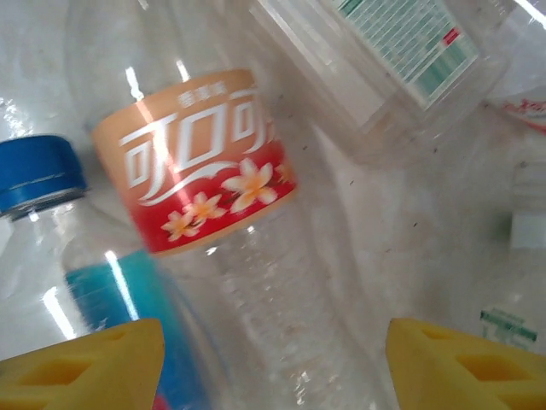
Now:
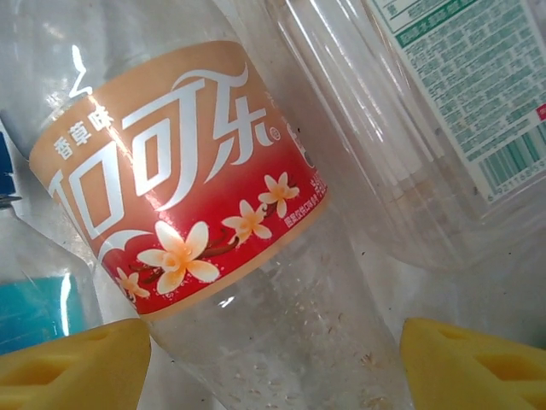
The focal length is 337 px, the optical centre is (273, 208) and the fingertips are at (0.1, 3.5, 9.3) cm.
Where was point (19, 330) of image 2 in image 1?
[97, 303]
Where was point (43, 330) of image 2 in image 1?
[112, 300]
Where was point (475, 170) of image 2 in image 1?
[411, 90]
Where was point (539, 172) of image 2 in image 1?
[453, 80]
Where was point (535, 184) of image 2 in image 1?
[453, 90]
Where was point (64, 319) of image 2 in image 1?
[126, 291]
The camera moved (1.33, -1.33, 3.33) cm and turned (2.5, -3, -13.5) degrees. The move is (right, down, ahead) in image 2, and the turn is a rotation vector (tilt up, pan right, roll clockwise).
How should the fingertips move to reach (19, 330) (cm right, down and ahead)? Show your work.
Match in image 1: (97, 303)
Lens distortion: small
Without the rotation = (97, 303) rotated by (-2.5, 3, 13.5) degrees = (99, 275)
Disparity in x = 99 − 19 = 80 px
Pixels from centre = 99 − 273 = -174 px
Depth = (focal length × move right − pixels from centre × move ahead) ÷ disparity = (337 × 1.33 − (-174) × 3.33) ÷ 80 = (448.21 − (-579.42)) ÷ 80 = 1027.63 ÷ 80 = 12.8 cm
Right of the camera ≈ -9.8 cm
Down from the camera ≈ 4.7 cm
From the fingertips = (right, down, depth) − fingertips = (-9.8, 4.7, 12.8) − (0.1, 3.5, 9.3) = (-9.9, 1.2, 3.5) cm
Between the fingers? no
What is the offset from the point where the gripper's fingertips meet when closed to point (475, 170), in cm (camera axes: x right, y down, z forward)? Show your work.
Match in image 1: (411, 90)
Lens distortion: small
Without the rotation = (411, 90) rotated by (-2.5, 3, 13.5) degrees = (453, 141)
Disparity in y = 141 − 170 = -29 px
Pixels from centre = 141 − 208 = -67 px
Depth = (focal length × move down − pixels from centre × move ahead) ÷ disparity = (337 × (-1.33) − (-67) × 3.33) ÷ (-29) = (-448.21 − (-223.11)) ÷ (-29) = -225.1 ÷ (-29) = 7.8 cm
Right of the camera = (x − centre x) × depth ÷ focal length = (475 − 273) × 7.8 ÷ 337 = 4.7 cm
Down from the camera = (y − centre y) × depth ÷ focal length = (170 − 208) × 7.8 ÷ 337 = -0.9 cm
From the fingertips = (right, down, depth) − fingertips = (4.7, -0.9, 7.8) − (0.1, 3.5, 9.3) = (4.6, -4.4, -1.5) cm
Between the fingers? no
